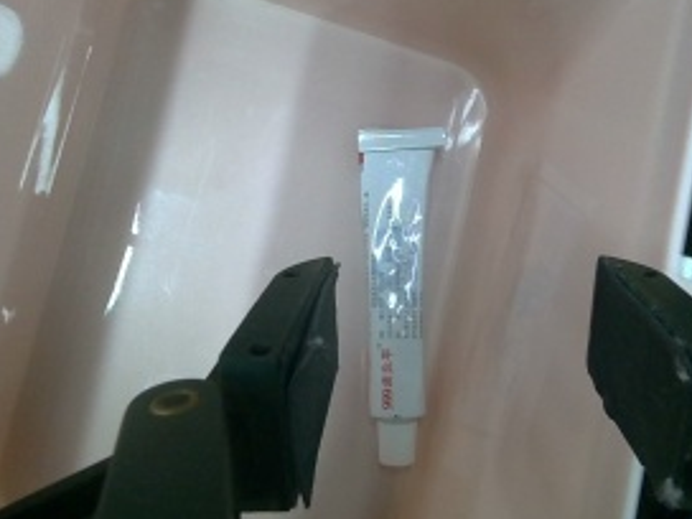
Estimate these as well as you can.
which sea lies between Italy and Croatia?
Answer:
The Adriatic Sea lies between Italy and Croatia.
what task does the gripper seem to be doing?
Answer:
picking an item from a bin
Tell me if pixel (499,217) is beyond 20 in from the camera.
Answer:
No
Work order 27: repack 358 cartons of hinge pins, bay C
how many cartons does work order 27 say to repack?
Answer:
Work order 27 says to repack 358 cartons.
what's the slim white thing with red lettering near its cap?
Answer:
a squeeze tube
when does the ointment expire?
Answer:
can't tell from the photo
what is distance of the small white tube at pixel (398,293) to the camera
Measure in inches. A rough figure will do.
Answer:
Approximately 8 in
